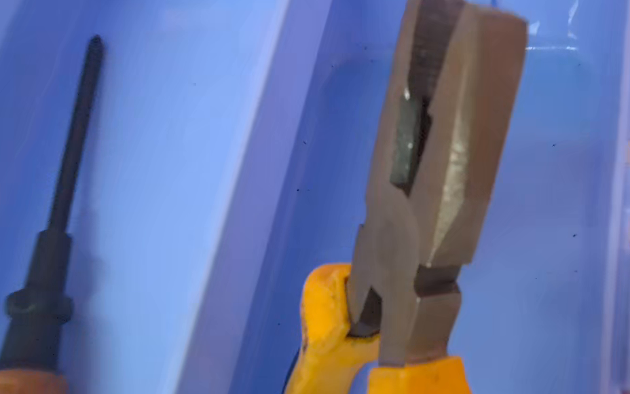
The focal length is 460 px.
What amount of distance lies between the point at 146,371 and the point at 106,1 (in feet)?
0.477

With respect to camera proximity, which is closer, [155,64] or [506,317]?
[506,317]

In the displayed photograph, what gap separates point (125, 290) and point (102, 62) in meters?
0.092

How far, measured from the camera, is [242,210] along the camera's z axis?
0.427ft

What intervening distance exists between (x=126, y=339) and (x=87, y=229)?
0.043 metres

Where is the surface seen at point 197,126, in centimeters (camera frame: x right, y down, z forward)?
(-3.6, -2.1, 16.8)

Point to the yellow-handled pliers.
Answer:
[446,175]

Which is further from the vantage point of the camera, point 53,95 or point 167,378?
point 53,95

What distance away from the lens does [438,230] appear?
2.66 inches

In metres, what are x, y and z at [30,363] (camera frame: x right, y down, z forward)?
(-0.076, 0.044, 0.143)

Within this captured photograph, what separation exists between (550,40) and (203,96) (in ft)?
0.495

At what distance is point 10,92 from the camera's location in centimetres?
18.9

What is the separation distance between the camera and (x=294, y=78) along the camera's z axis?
150 millimetres

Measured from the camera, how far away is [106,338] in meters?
0.151

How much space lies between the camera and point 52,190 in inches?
7.22

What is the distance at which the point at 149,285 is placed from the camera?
15.1 cm

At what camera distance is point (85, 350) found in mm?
153

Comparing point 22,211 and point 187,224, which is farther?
point 22,211
